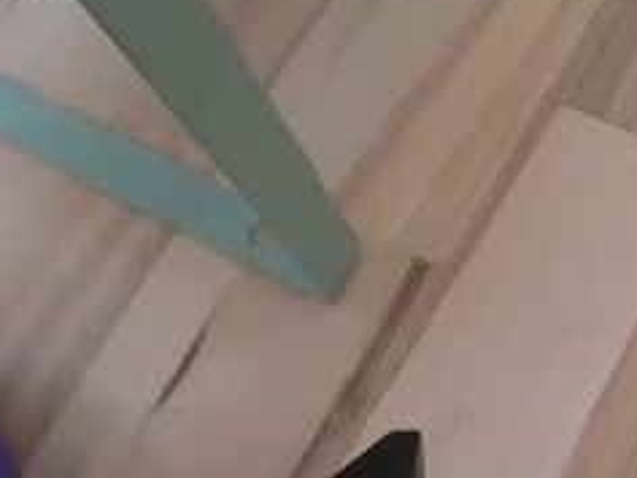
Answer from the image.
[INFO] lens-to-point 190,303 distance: 22.0 cm
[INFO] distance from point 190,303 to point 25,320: 4.3 cm
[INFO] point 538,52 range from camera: 21.9 cm
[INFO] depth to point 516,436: 18.5 cm
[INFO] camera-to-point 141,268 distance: 22.8 cm
